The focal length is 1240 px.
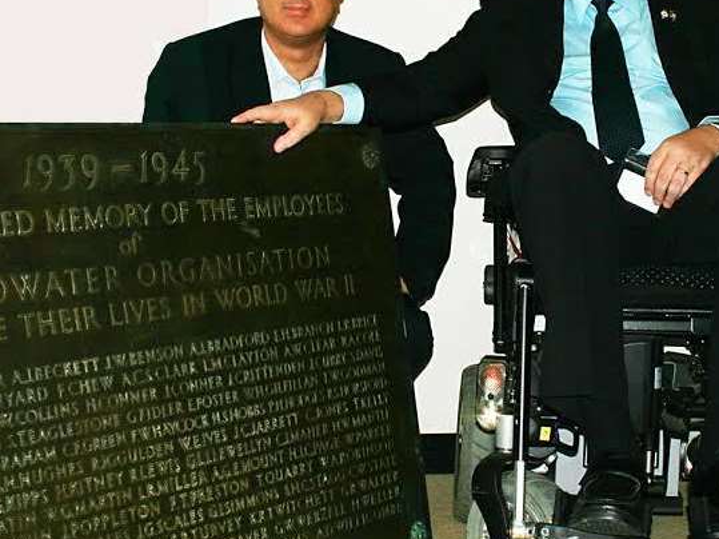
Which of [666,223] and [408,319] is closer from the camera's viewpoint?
[666,223]

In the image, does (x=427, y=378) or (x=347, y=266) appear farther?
(x=427, y=378)

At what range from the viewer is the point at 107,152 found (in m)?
2.02

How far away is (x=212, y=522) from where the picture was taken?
2069 millimetres

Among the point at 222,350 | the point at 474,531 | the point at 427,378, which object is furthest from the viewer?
the point at 427,378

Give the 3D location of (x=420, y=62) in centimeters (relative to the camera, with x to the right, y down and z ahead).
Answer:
(14, -46, 276)

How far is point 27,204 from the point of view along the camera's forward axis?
6.26ft

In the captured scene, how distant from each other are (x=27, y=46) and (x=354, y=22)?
2.98 feet

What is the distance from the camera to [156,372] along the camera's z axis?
203cm

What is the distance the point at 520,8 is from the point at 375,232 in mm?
675

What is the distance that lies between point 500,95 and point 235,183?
2.52 feet

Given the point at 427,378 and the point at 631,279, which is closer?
the point at 631,279

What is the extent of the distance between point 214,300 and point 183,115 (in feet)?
3.12

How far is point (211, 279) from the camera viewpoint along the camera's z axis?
2131 millimetres

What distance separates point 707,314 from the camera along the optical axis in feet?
7.93

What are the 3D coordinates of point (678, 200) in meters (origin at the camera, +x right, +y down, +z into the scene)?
(0.61, -0.13, 2.40)

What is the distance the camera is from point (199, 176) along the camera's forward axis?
7.04 feet

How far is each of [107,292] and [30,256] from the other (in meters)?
0.15

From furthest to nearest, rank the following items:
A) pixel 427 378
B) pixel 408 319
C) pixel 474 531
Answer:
pixel 427 378, pixel 408 319, pixel 474 531

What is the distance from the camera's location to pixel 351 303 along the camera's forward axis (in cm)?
235

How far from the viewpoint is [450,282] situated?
3.63 meters

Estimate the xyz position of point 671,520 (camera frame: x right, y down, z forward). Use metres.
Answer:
(0.80, 0.64, 3.21)

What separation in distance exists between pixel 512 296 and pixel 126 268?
96cm
